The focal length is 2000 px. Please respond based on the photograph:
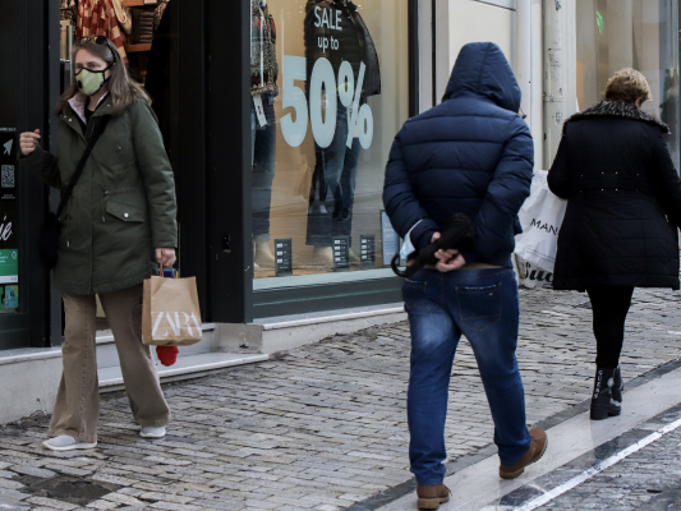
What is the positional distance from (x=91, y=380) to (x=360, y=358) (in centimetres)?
463

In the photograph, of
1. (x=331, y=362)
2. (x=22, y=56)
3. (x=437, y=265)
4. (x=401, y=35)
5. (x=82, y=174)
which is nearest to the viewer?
(x=437, y=265)

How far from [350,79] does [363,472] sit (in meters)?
8.37

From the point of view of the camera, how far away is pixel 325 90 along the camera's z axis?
1645 cm

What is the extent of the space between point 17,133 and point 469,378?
3468mm

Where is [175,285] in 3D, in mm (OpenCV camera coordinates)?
(-791, 144, 9624)

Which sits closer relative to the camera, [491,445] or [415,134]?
[415,134]

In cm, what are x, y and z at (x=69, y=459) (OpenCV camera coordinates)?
(-126, 95, 937)

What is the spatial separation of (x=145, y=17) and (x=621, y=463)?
733 cm

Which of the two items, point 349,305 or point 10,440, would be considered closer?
point 10,440

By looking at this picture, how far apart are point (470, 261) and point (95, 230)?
99.6 inches

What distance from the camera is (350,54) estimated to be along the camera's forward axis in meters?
17.0

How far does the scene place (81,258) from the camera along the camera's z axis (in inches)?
382

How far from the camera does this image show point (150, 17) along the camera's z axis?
15.2 metres

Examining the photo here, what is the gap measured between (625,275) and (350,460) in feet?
6.30

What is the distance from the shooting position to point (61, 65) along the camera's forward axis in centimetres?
1251

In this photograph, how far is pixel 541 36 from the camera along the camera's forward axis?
824 inches

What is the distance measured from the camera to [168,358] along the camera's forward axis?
10.1 meters

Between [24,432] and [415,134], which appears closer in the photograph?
[415,134]

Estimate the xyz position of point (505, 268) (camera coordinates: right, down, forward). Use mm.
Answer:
(651, 53, 7909)

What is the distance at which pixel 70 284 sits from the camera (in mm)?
9715

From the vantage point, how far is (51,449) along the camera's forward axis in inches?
379

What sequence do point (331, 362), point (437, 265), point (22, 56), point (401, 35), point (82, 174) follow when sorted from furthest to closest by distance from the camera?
point (401, 35)
point (331, 362)
point (22, 56)
point (82, 174)
point (437, 265)
